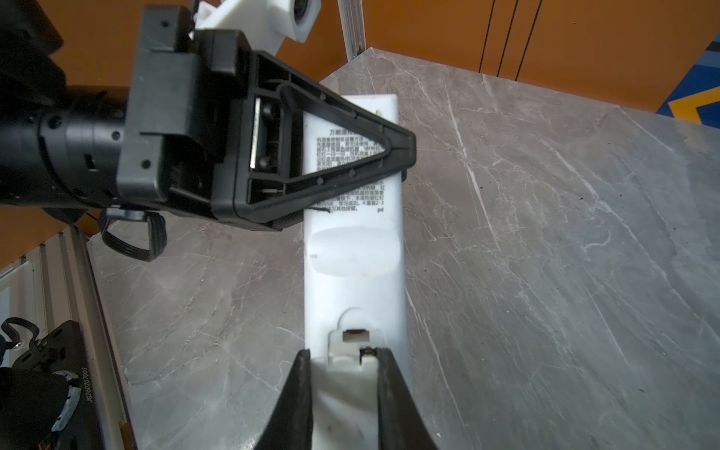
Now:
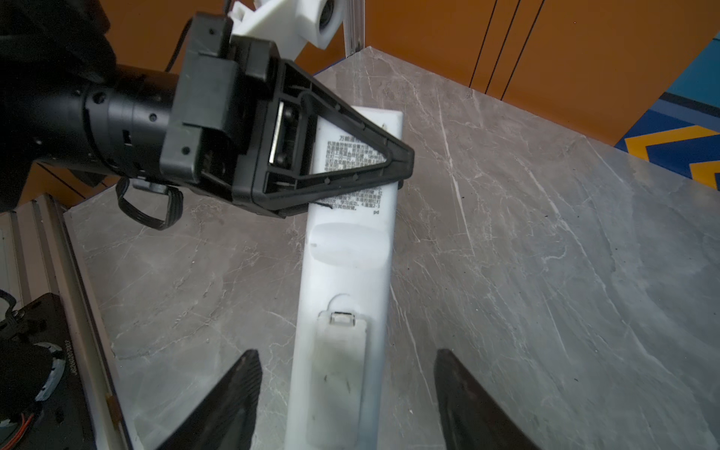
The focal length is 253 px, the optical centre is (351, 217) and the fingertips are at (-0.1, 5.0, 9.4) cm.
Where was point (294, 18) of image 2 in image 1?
[265, 9]
